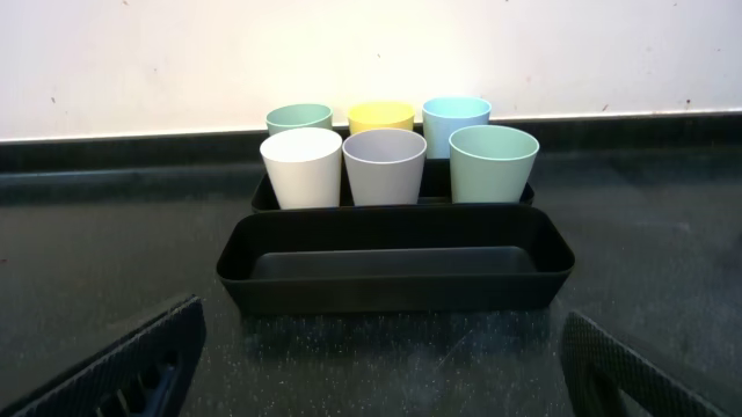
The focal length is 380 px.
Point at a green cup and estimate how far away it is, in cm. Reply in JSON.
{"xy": [482, 143], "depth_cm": 35.6}
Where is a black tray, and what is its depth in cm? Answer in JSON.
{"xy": [470, 256], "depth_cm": 32.9}
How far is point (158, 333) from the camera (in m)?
0.086
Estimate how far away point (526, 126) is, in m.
0.466
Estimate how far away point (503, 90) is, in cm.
44.9
